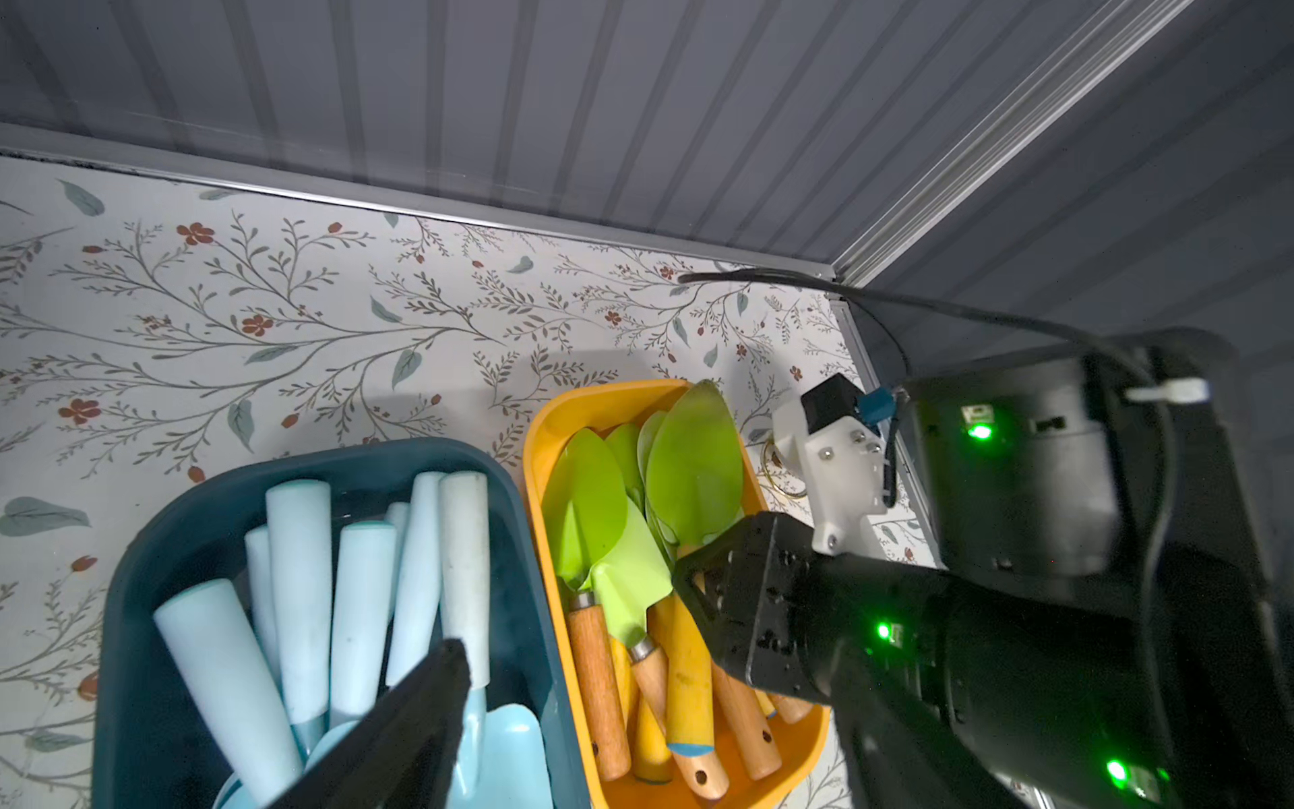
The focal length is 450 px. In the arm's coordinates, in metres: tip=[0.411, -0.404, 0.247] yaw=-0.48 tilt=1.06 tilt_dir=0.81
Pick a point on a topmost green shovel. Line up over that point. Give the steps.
Topmost green shovel: at (692, 454)
Spot straight below the gripper: (481, 675)
Offset right in the image: about 0.102 m
Offset up in the image: about 0.120 m
Image right, in the arm's axes = (cos(yaw), sin(yaw)) = (cos(-0.48), sin(-0.48)) = (0.887, -0.462)
Image up, in the arm's axes = (-sin(yaw), cos(yaw)) = (0.462, 0.887)
Move = offset right * image right + offset up * image up = 0.102 * (0.887, -0.462) + 0.120 * (0.462, 0.887) = (0.146, 0.059) m
Goal = tip + move = (0.411, -0.404) + (0.146, 0.059) = (0.557, -0.345) m
Distance to move = sqrt(0.146^2 + 0.059^2) = 0.157 m
Lined up to begin with (within 0.02 m)? 0.157 >= 0.02, so no
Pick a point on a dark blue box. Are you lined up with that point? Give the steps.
Dark blue box: at (317, 463)
Spot straight below the gripper: (481, 675)
Offset right in the image: about -0.102 m
Offset up in the image: about 0.086 m
Image right, in the arm's axes = (cos(yaw), sin(yaw)) = (cos(-0.48), sin(-0.48)) = (0.887, -0.462)
Image up, in the arm's axes = (-sin(yaw), cos(yaw)) = (0.462, 0.887)
Move = offset right * image right + offset up * image up = -0.102 * (0.887, -0.462) + 0.086 * (0.462, 0.887) = (-0.051, 0.123) m
Goal = tip + move = (0.411, -0.404) + (-0.051, 0.123) = (0.360, -0.281) m
Distance to move = sqrt((-0.051)^2 + 0.123^2) = 0.133 m
Lined up (within 0.02 m)? 0.133 >= 0.02, so no
